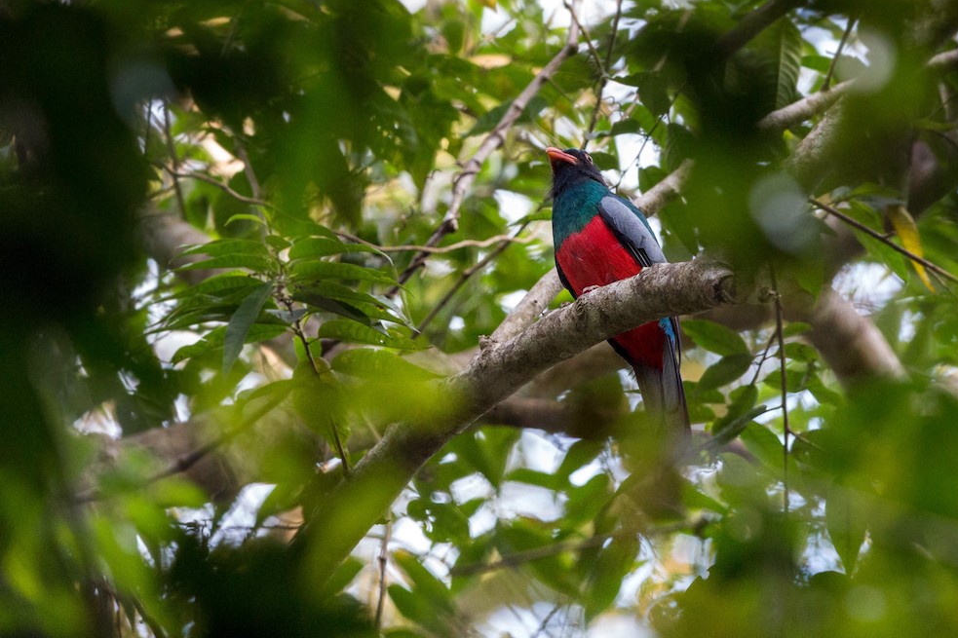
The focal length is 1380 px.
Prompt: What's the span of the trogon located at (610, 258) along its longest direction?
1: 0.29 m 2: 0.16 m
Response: 1

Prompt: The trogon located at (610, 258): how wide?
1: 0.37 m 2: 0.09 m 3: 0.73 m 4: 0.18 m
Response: 2

